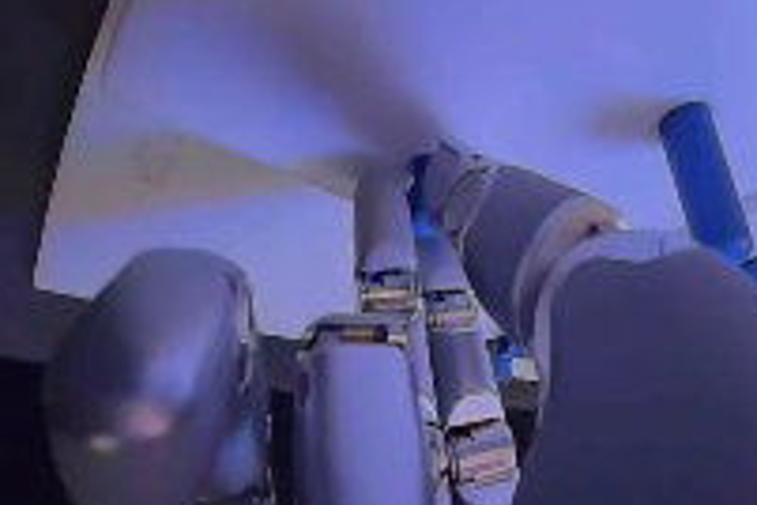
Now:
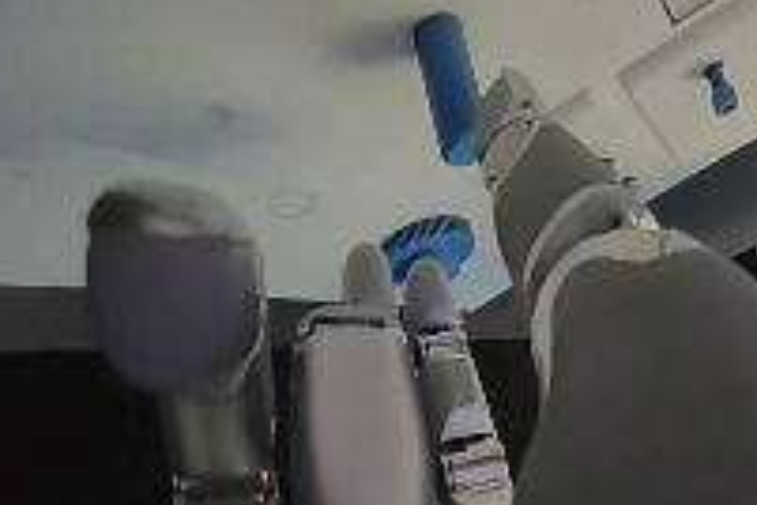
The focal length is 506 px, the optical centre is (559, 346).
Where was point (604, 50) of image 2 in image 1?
out of view
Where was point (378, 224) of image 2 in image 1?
hidden
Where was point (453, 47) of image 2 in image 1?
[709, 139]
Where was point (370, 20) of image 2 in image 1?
[614, 91]
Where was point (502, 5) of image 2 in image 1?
[734, 100]
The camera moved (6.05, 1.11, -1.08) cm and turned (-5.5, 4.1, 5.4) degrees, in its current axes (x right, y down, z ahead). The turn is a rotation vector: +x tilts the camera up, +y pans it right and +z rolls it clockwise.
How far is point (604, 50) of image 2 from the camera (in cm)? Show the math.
Match in image 1: out of view, so can't triangulate
Estimated depth ≈ 20.7 cm
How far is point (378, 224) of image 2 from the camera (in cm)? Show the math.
Match in image 1: hidden, so can't triangulate
Estimated depth ≈ 26.6 cm
